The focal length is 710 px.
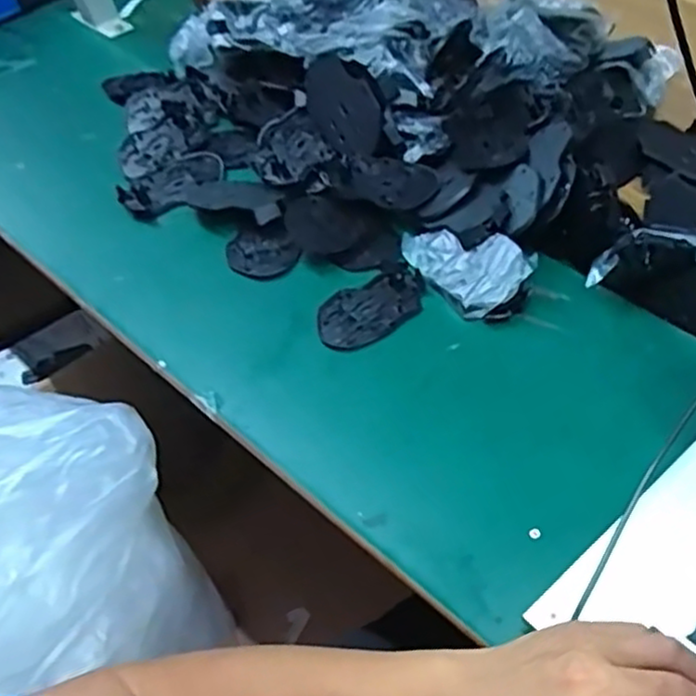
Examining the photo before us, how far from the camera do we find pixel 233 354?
28.16 inches

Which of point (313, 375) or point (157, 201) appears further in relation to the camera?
point (157, 201)

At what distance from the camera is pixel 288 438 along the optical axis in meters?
0.633

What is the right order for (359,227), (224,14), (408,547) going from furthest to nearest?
(224,14) > (359,227) > (408,547)

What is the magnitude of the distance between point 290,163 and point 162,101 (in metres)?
0.214

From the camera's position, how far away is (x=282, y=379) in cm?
68.0

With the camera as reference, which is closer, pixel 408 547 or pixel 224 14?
pixel 408 547

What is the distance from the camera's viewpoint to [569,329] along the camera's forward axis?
0.658 meters

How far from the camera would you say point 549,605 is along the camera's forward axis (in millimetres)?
449

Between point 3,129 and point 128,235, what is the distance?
0.999 feet

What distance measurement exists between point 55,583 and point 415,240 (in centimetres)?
51.4

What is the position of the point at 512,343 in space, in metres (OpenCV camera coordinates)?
(0.157, -0.002, 0.661)

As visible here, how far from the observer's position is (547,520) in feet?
1.723

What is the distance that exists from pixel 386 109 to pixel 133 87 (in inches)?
14.27

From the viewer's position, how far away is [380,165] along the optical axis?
0.816 metres

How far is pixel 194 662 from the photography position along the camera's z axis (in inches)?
17.48

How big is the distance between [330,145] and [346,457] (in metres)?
0.386

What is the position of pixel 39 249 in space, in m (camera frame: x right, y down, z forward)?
(-0.303, -0.087, 0.842)

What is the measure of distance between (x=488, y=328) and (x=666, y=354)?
166 mm

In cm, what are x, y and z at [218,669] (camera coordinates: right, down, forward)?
(-8.0, 20.2, 43.6)

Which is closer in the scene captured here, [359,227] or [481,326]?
[481,326]

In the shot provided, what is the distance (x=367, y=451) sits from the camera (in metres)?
0.609

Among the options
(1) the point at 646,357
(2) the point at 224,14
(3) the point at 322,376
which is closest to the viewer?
(1) the point at 646,357
